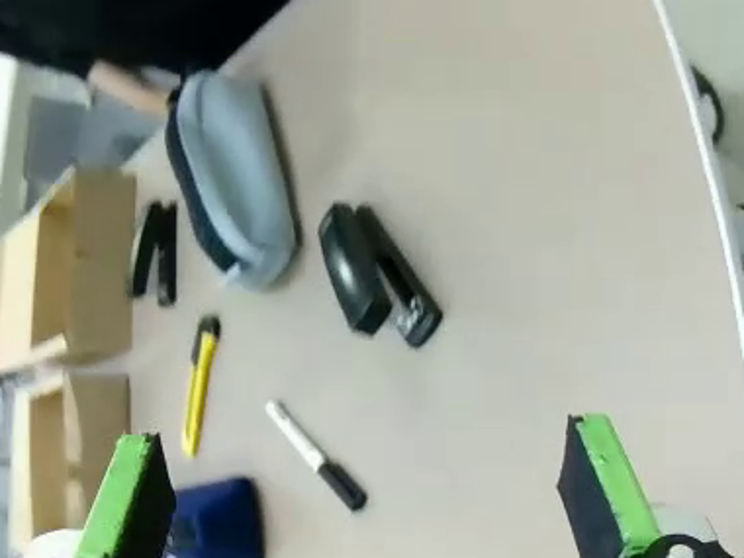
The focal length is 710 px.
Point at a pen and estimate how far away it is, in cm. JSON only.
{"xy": [331, 472], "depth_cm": 51.6}
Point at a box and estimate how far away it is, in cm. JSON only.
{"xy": [71, 418], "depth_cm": 81.6}
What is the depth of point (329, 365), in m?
0.548
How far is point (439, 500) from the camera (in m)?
0.437
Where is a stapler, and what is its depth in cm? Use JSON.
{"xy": [363, 255], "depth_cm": 45.9}
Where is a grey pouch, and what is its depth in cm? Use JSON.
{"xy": [218, 130], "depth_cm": 61.9}
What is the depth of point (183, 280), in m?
0.778
